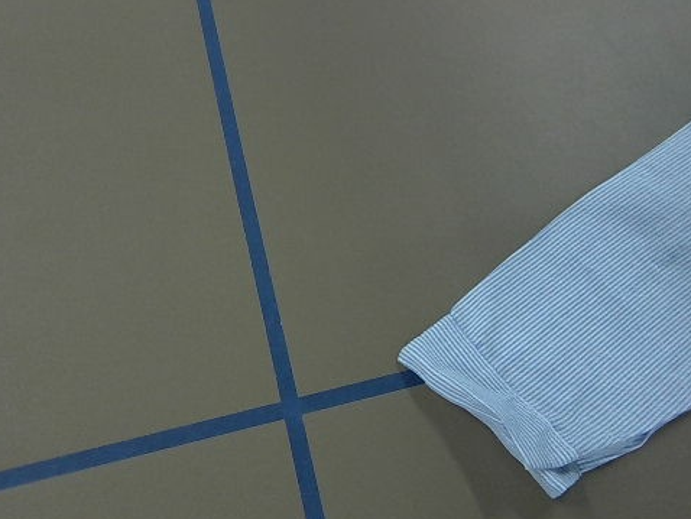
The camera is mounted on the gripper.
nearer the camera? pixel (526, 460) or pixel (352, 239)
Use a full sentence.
From the camera's viewpoint, the closer of pixel (526, 460) and pixel (352, 239) is pixel (526, 460).
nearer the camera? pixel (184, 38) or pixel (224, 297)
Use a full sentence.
From the camera's viewpoint, the closer of pixel (184, 38) and pixel (224, 297) is pixel (224, 297).
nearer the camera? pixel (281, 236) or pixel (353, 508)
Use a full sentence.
From the camera's viewpoint, the closer of pixel (281, 236) and pixel (353, 508) is pixel (353, 508).
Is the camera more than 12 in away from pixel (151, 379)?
yes
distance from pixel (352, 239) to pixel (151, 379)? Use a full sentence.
The Euclidean distance from pixel (352, 239) to pixel (151, 379) measures 5.8 in.
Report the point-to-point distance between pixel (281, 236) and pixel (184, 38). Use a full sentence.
Pixel (281, 236) and pixel (184, 38) are 6.7 in apart.
